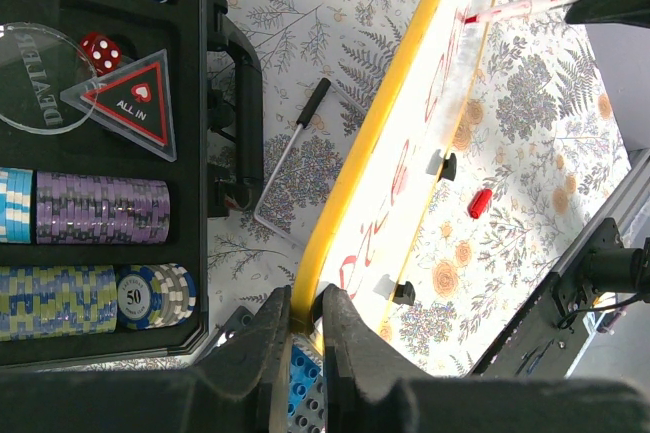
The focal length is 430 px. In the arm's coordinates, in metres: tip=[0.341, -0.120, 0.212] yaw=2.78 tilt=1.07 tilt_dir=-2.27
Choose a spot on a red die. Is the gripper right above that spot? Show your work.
Red die: at (99, 47)
Where the gripper would land: (197, 294)
Gap right in the picture: about -0.063 m
Gap up in the picture: about 0.144 m
Picture right, in the arm's axes = (cos(yaw), sin(yaw)) = (cos(2.78), sin(2.78)) = (-0.935, 0.354)
Picture up, in the arm's axes = (-sin(yaw), cos(yaw)) = (-0.354, -0.935)
Move = gap right * picture right + gap up * picture up = -0.063 * (-0.935, 0.354) + 0.144 * (-0.354, -0.935) = (0.008, -0.157) m
Target = tip + move = (0.341, -0.120) + (0.008, -0.157) = (0.349, -0.277) m
Distance to move = sqrt(0.008^2 + (-0.157)^2) = 0.157 m
Lined up (within 0.02 m)? 0.157 >= 0.02, so no
